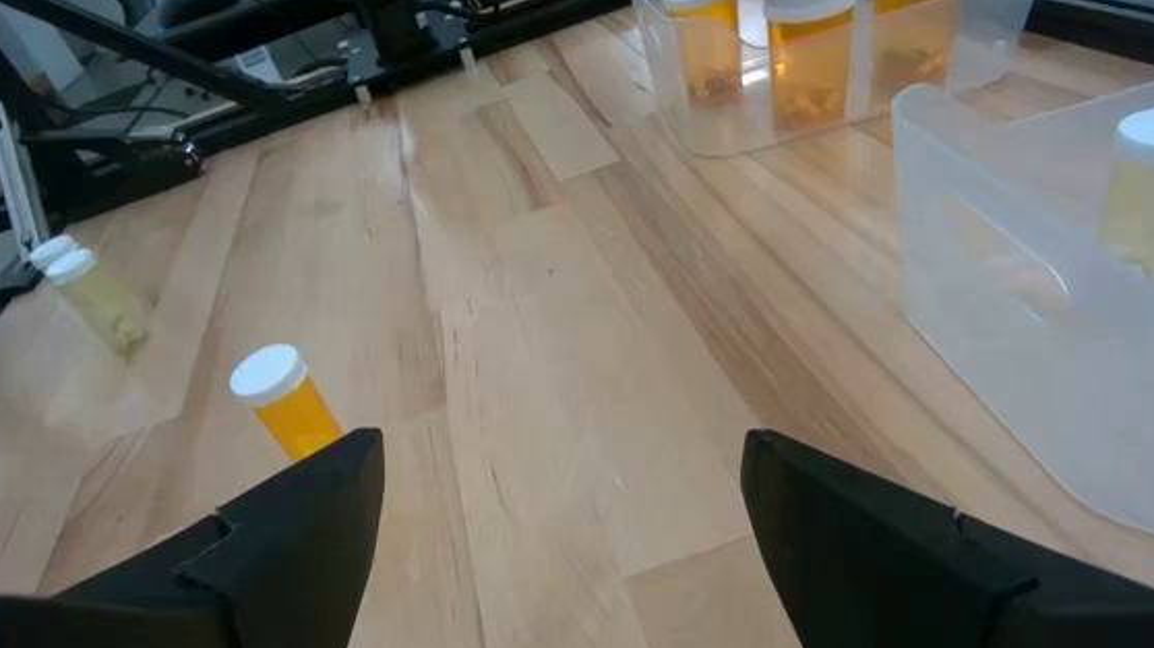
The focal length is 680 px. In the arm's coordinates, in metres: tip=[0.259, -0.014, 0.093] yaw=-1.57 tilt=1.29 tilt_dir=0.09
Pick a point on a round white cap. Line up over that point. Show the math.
Round white cap: at (271, 369)
Going straight down, the gripper lands: below the image
Gap right in the image ≈ -0.113 m
Gap up in the image ≈ 0.107 m
Image right, in the arm's axes = (cos(yaw), sin(yaw)) = (cos(-1.57), sin(-1.57)) = (0.001, -1.000)
Image up, in the arm's axes = (-sin(yaw), cos(yaw)) = (1.000, 0.001)
Move = gap right × image right + gap up × image up = -0.113 × (0.001, -1.000) + 0.107 × (1.000, 0.001) = (0.107, 0.113) m
Target = tip + move = (0.259, -0.014) + (0.107, 0.113) = (0.366, 0.099) m
Length of the move = √(0.107² + 0.113²) = 0.156 m
Already lined up (within 0.02 m)? 0.156 ≥ 0.02, so no
